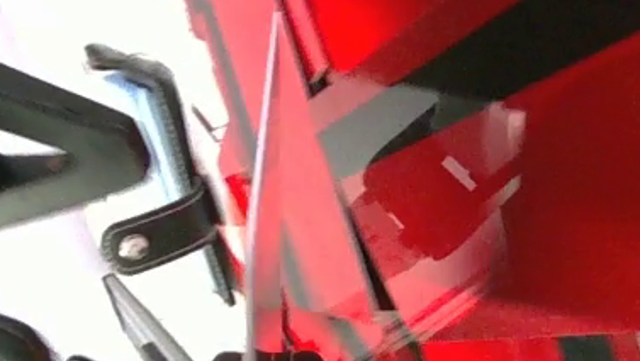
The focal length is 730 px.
Q1. Where along the depth axis is the spot at (552, 170), counting from the camera?
A1. 10.6 cm.

Q2. Estimate the distance from the camera to the spot at (29, 168).
A2. 16.1 cm.

Q3. What depth would a depth sensor at the camera report for the spot at (75, 251)?
A3. 85.2 cm.

Q4. Which is nearer to the camera, would you say: the spot at (4, 265) or the spot at (416, 99)?
A4. The spot at (416, 99).

Q5. what is distance of the spot at (613, 82) to the camera
A5. 9.2 cm.

Q6. Determine whether the spot at (399, 255) is located at a distance greater than 30 cm from the camera. Yes or no?
A6. No.

